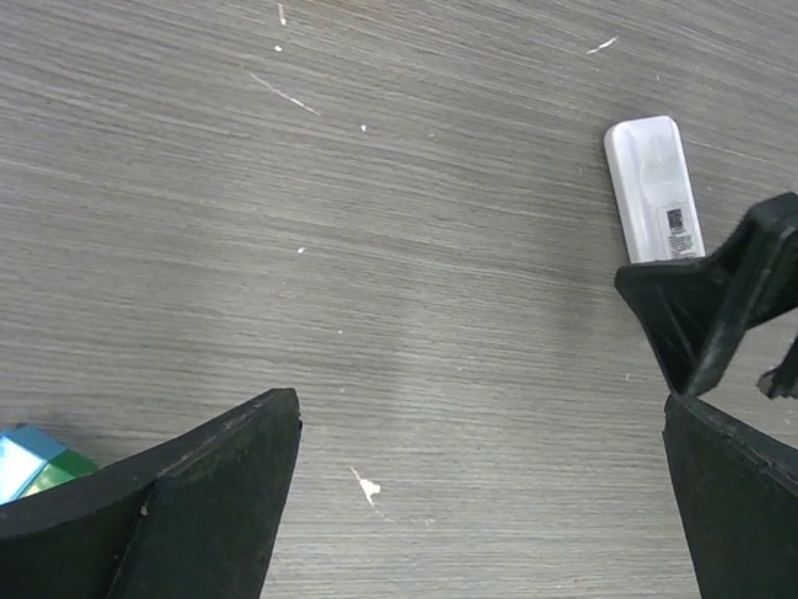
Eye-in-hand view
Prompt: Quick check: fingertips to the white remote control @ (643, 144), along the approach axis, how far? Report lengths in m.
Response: 0.238 m

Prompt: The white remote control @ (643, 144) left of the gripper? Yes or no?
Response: no

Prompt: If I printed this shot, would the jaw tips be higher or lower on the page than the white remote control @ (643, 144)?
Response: lower

